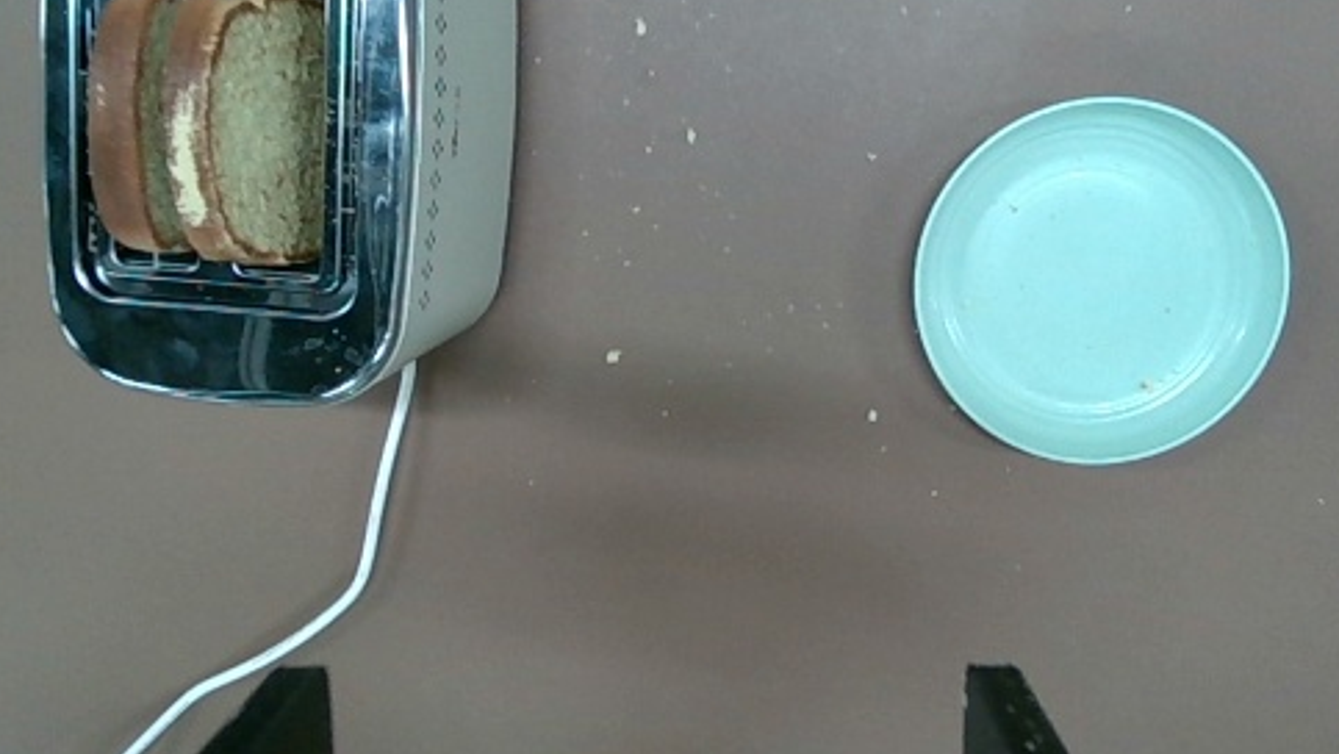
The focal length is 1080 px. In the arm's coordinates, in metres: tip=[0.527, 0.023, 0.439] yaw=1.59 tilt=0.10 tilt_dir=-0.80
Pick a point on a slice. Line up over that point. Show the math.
Slice: pixel (245, 87)
Where the gripper would land: (760, 263)
Error right in the picture ≈ -0.183 m
Error up in the picture ≈ 0.100 m
Picture right, in the arm's axes = (cos(yaw), sin(yaw)) = (cos(1.59), sin(1.59)) = (-0.019, 1.000)
Picture up, in the arm's axes = (-sin(yaw), cos(yaw)) = (-1.000, -0.019)
Move = error right × picture right + error up × picture up = -0.183 × (-0.019, 1.000) + 0.100 × (-1.000, -0.019) = (-0.097, -0.185) m
Goal = tip + move = (0.527, 0.023) + (-0.097, -0.185) = (0.430, -0.162) m
Length of the move = √((-0.097)² + (-0.185)²) = 0.209 m
Lined up to begin with (within 0.02 m)? 0.209 ≥ 0.02, so no
